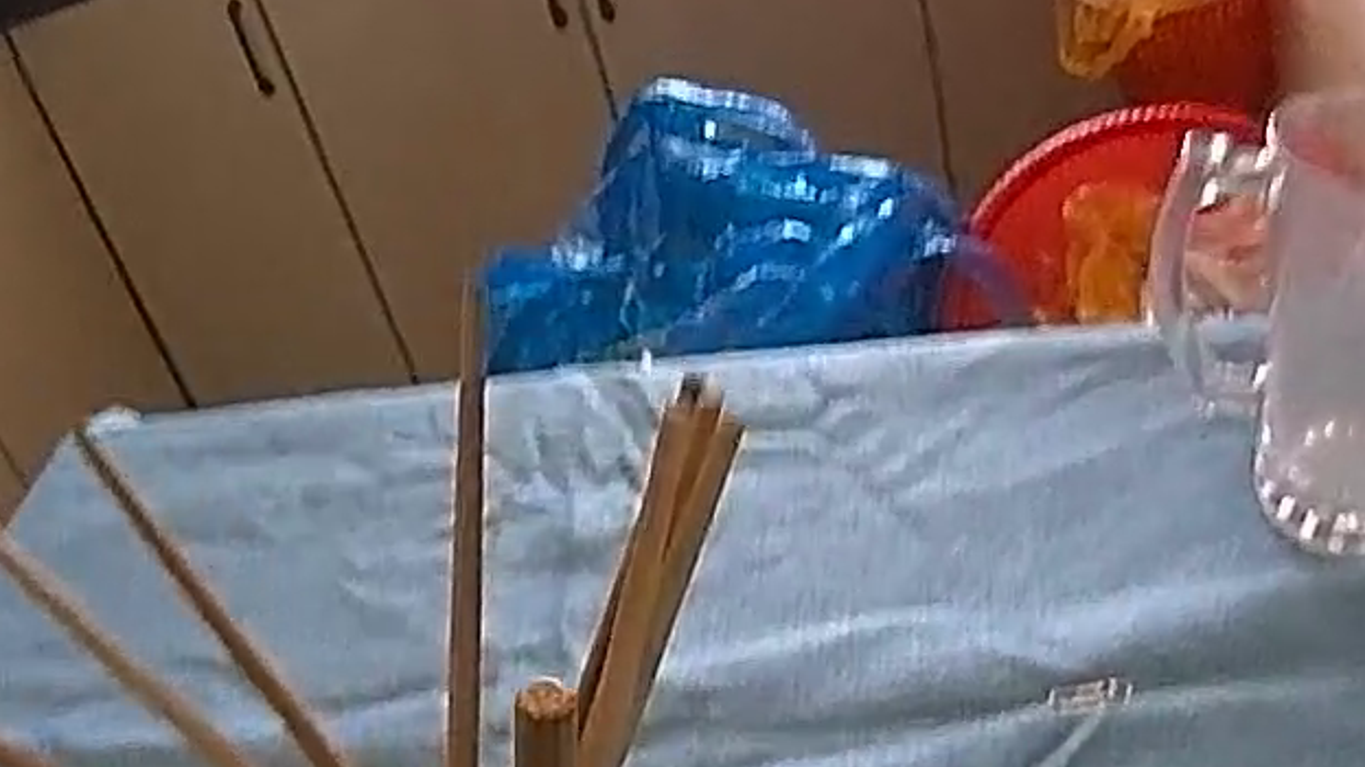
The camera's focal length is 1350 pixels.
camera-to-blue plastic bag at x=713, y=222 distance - 89.1 centimeters
